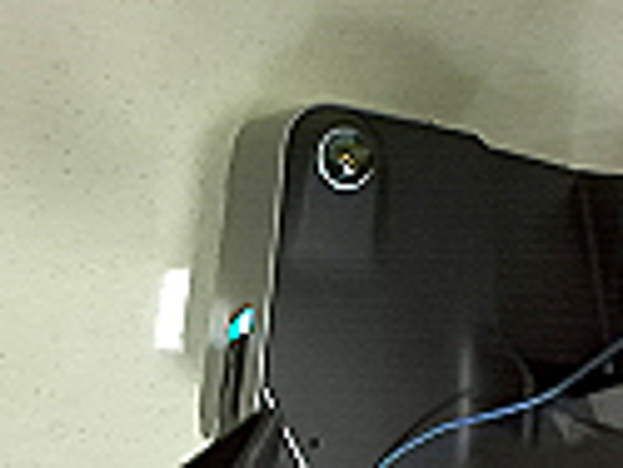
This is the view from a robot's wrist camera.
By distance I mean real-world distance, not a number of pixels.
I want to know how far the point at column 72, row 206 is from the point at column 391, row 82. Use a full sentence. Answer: The direct distance between the point at column 72, row 206 and the point at column 391, row 82 works out to 513 mm.
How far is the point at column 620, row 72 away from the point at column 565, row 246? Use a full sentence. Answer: As the crow flies, the point at column 620, row 72 to the point at column 565, row 246 is 657 mm.
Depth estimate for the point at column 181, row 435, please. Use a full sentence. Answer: The point at column 181, row 435 appears at a camera distance of 633 mm.
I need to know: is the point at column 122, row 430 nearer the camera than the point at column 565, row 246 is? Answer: no
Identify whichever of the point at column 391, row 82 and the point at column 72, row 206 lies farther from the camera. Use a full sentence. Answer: Between the point at column 391, row 82 and the point at column 72, row 206, the more distant from the lens is the point at column 391, row 82.
